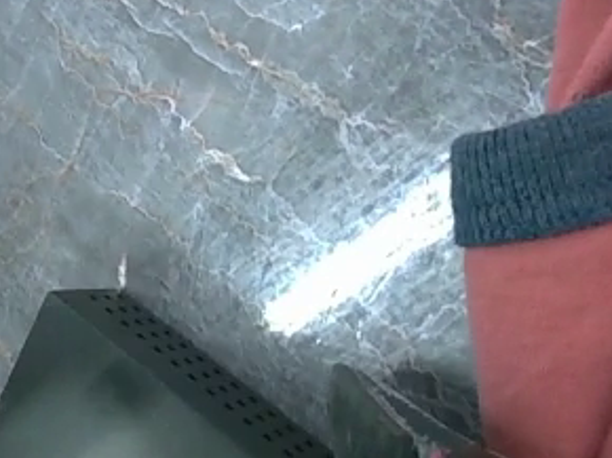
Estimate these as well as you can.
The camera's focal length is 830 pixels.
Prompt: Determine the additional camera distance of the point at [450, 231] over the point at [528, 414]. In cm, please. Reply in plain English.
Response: Something like 3.7 centimetres.

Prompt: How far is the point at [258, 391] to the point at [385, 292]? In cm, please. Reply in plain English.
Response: ~3.5 centimetres

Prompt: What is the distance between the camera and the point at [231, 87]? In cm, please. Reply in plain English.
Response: Estimated at 18.2 centimetres.

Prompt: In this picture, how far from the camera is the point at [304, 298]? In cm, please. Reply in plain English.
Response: Close to 17.2 centimetres.

